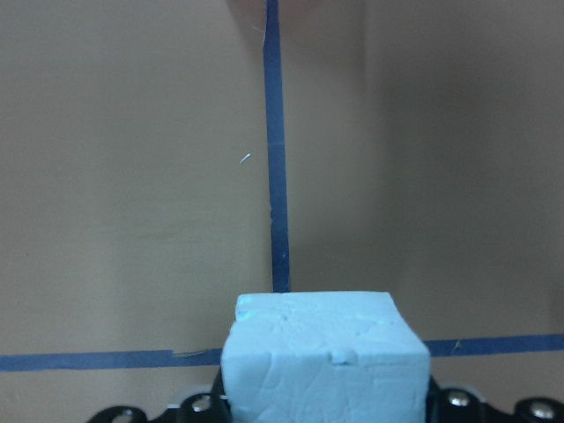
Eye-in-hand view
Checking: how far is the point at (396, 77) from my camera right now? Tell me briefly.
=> About 9.1 inches.
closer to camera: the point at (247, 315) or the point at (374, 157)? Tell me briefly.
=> The point at (247, 315) sits closer.
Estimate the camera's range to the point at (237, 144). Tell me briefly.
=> 9.2 inches or so.
